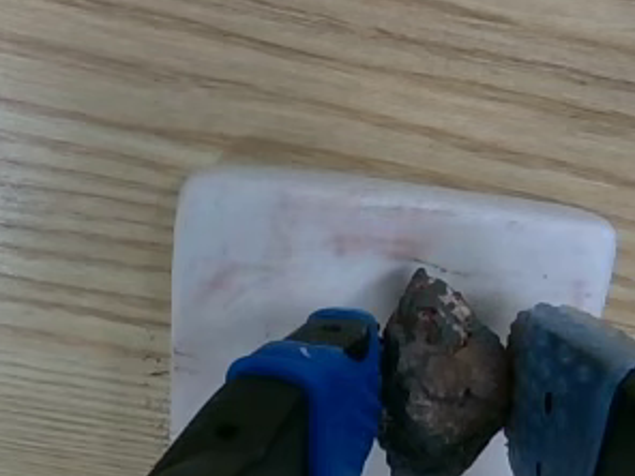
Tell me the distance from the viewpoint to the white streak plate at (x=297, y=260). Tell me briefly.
11.9 cm from the camera.
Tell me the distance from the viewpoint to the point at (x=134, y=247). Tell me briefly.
13.7 cm from the camera.
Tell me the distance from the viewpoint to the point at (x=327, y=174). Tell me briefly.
12.2 cm from the camera.
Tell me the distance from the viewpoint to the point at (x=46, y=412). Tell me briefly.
15.1 cm from the camera.
